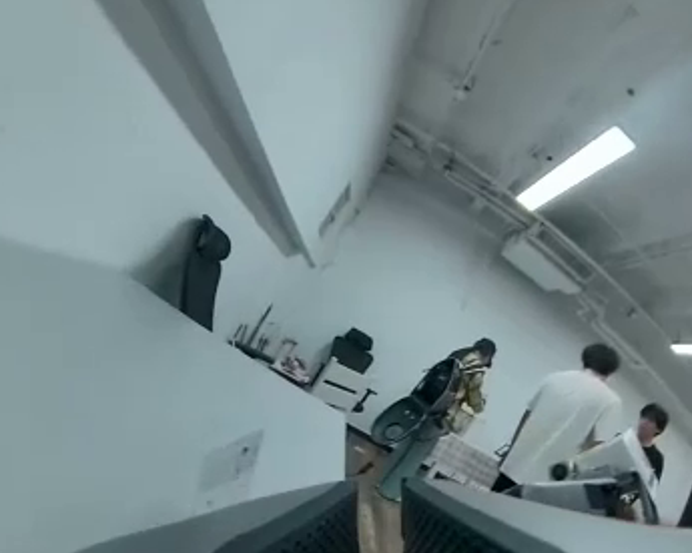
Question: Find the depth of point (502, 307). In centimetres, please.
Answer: 319.9 cm

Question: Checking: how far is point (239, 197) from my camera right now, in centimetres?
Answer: 156.4 cm

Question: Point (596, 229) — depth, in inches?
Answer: 101.3 in

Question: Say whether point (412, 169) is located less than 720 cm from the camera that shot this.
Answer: yes

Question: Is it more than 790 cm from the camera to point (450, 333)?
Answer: no

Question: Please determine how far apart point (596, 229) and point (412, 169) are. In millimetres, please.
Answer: 2057 mm

